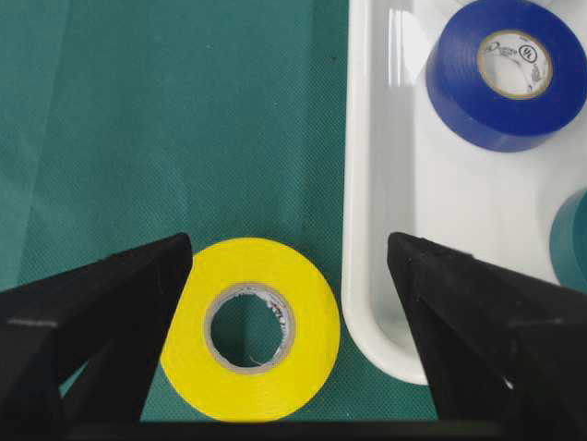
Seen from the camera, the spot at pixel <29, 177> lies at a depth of 26.3 cm.
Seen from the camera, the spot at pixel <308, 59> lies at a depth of 29.5 cm.
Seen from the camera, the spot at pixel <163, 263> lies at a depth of 13.4 cm.
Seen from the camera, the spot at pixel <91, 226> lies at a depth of 26.0 cm.
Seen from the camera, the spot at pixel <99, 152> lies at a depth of 27.0 cm.
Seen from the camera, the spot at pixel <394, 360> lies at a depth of 21.8 cm.
